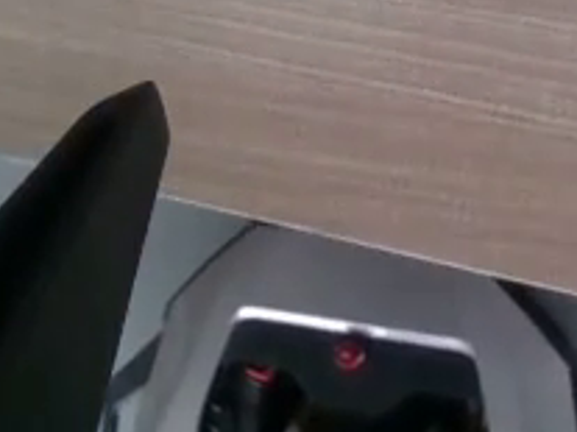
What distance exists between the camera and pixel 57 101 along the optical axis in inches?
17.30

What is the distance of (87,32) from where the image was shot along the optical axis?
433mm

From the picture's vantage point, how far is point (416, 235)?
1.223ft

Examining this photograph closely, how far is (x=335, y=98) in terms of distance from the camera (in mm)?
385

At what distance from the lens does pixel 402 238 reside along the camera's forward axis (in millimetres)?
375

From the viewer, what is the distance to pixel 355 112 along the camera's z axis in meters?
0.38

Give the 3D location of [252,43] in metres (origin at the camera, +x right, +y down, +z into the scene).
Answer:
(-0.014, -0.075, 0.400)

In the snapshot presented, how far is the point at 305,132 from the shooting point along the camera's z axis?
0.39 m

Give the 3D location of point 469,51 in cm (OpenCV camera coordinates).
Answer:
(7.4, -6.7, 36.0)

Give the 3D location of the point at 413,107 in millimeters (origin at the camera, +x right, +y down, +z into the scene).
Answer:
(52, -45, 371)

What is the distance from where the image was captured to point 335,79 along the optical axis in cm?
38.5

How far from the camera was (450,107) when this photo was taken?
36.5 centimetres
